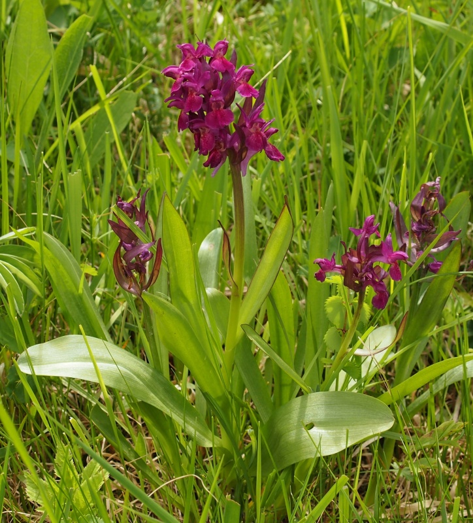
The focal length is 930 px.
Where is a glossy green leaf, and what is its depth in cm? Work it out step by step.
Location: (115, 376)
Edge pixels: (33, 345), (212, 435)
Size in the image = √((212 - 33)² + (435 - 345)²) = 200 px
Real size ≈ 8.2 cm
Depth = focal length · real size / size in the image = 930 · 8.2 / 200 = 38.1 cm
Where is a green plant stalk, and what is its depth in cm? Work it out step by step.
Location: (237, 273)
Edge pixels: (229, 383), (239, 165)
Size in the image = √((239 - 229)² + (383 - 165)²) = 218 px
Real size ≈ 9.0 cm
Depth = focal length · real size / size in the image = 930 · 9.0 / 218 = 38.4 cm
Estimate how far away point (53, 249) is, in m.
0.40
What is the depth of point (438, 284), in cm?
42.9
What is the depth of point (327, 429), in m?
0.37
